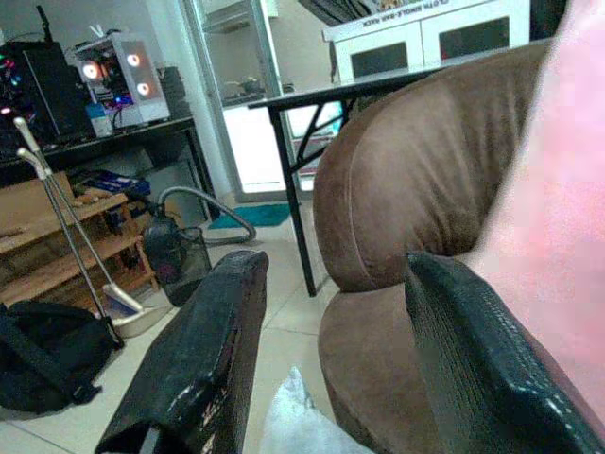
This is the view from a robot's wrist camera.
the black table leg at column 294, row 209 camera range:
1257 millimeters
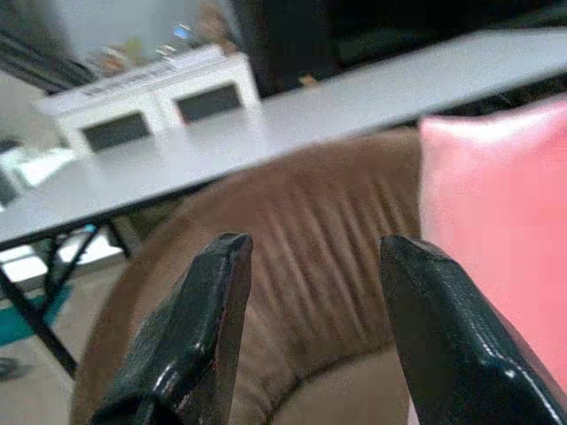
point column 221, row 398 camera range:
66 millimeters
